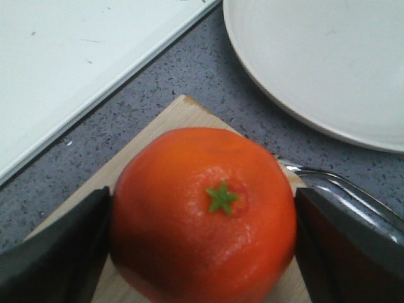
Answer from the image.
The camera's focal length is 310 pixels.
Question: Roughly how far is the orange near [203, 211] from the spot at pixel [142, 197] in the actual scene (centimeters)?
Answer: Close to 2.0 cm.

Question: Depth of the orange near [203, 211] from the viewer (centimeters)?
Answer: Its depth is about 8.9 cm.

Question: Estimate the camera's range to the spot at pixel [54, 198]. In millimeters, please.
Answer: About 165 mm from the camera.

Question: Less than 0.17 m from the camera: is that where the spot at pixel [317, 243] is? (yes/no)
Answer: yes

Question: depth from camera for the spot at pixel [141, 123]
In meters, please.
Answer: The depth is 0.187 m.

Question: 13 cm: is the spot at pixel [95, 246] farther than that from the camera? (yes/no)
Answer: no

